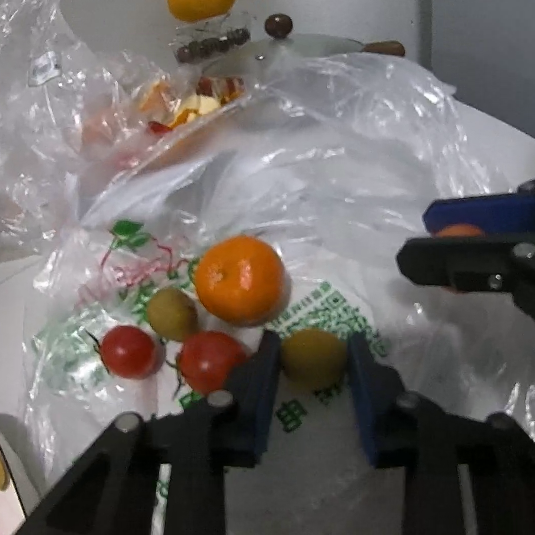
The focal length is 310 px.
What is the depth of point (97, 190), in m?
0.14
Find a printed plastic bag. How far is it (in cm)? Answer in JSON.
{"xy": [313, 423], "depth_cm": 11.4}
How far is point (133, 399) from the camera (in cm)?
12.1
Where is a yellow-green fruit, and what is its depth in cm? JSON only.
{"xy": [313, 360], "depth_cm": 10.9}
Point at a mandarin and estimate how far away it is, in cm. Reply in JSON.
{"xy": [240, 279], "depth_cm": 12.6}
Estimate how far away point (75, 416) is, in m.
0.11
